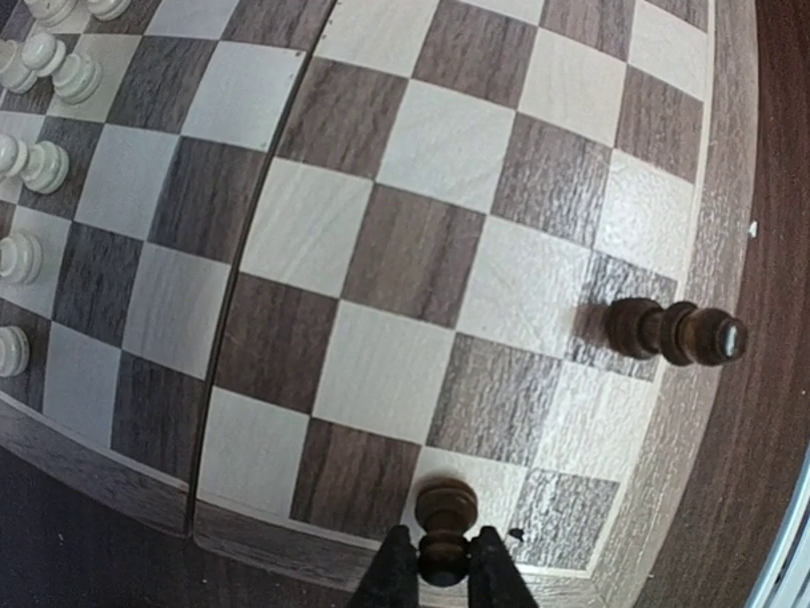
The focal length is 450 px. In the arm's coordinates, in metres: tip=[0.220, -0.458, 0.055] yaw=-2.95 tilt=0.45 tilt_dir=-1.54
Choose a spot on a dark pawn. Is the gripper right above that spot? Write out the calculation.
Dark pawn: pixel (442, 504)
Spot straight below the gripper: (443, 545)
Offset right in the picture ≈ 0.001 m
Offset up in the picture ≈ 0.007 m
Picture right, in the arm's axes = (cos(yaw), sin(yaw)) = (cos(-2.95), sin(-2.95)) = (-0.982, -0.190)
Picture up, in the arm's axes = (-sin(yaw), cos(yaw)) = (0.190, -0.982)
Move = offset right × picture right + offset up × picture up = 0.001 × (-0.982, -0.190) + 0.007 × (0.190, -0.982) = (0.000, -0.007) m
Target = tip + move = (0.220, -0.458) + (0.000, -0.007) = (0.220, -0.465) m
Distance to move = √(0.000² + (-0.007)²) = 0.007 m
Lined up (within 0.02 m)? 0.007 < 0.02, so yes
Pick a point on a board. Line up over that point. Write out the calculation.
Board: pixel (440, 155)
Spot straight below the gripper: (443, 545)
Offset right in the picture ≈ 0.000 m
Offset up in the picture ≈ 0.094 m
Picture right, in the arm's axes = (cos(yaw), sin(yaw)) = (cos(-2.95), sin(-2.95)) = (-0.982, -0.190)
Picture up, in the arm's axes = (-sin(yaw), cos(yaw)) = (0.190, -0.982)
Move = offset right × picture right + offset up × picture up = 0.000 × (-0.982, -0.190) + 0.094 × (0.190, -0.982) = (0.018, -0.092) m
Target = tip + move = (0.220, -0.458) + (0.018, -0.092) = (0.238, -0.550) m
Distance to move = √(0.018² + (-0.092)²) = 0.094 m
Already lined up (within 0.02 m)? 0.094 ≥ 0.02, so no
